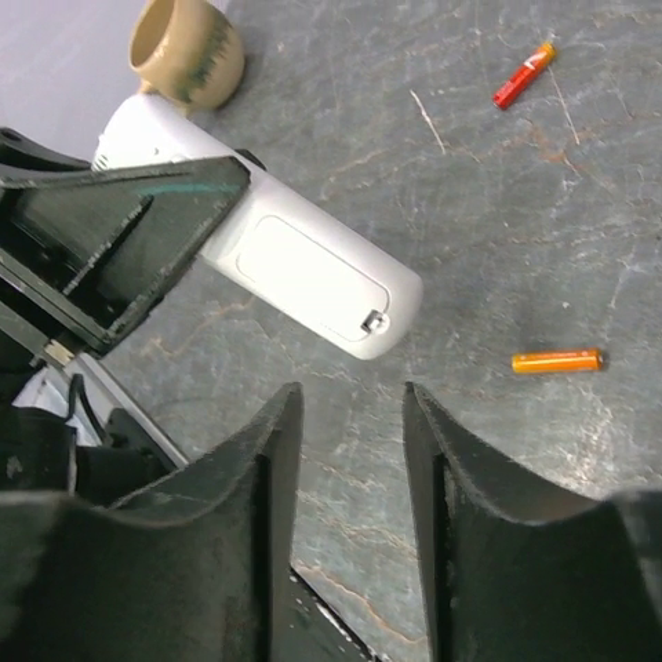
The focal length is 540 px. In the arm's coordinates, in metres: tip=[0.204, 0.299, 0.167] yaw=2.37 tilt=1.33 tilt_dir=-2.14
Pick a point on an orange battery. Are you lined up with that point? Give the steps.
Orange battery: pixel (571, 359)
Where the gripper would land if it went straight down: (556, 456)
Gap right in the picture ~ 0.018 m
Gap up in the picture ~ 0.044 m
Picture right, in the arm's axes = (cos(yaw), sin(yaw)) = (cos(2.37), sin(2.37)) = (-0.717, 0.697)
Picture up, in the arm's axes = (-sin(yaw), cos(yaw)) = (-0.697, -0.717)
Move = gap right * picture right + gap up * picture up = 0.018 * (-0.717, 0.697) + 0.044 * (-0.697, -0.717) = (-0.044, -0.019) m
Goal = tip + move = (0.204, 0.299) + (-0.044, -0.019) = (0.160, 0.280) m
Length of the move = sqrt((-0.044)**2 + (-0.019)**2) = 0.048 m
Lined up (within 0.02 m)? 0.048 >= 0.02, so no
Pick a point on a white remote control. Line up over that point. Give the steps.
White remote control: pixel (280, 247)
Where the gripper would land if it went straight down: (556, 456)
Gap right in the picture ~ -0.046 m
Gap up in the picture ~ 0.071 m
Picture right, in the arm's axes = (cos(yaw), sin(yaw)) = (cos(2.37), sin(2.37)) = (-0.717, 0.697)
Picture up, in the arm's axes = (-sin(yaw), cos(yaw)) = (-0.697, -0.717)
Move = gap right * picture right + gap up * picture up = -0.046 * (-0.717, 0.697) + 0.071 * (-0.697, -0.717) = (-0.017, -0.083) m
Goal = tip + move = (0.204, 0.299) + (-0.017, -0.083) = (0.187, 0.216) m
Length of the move = sqrt((-0.017)**2 + (-0.083)**2) = 0.085 m
Lined up already (within 0.02 m)? 0.085 >= 0.02, so no
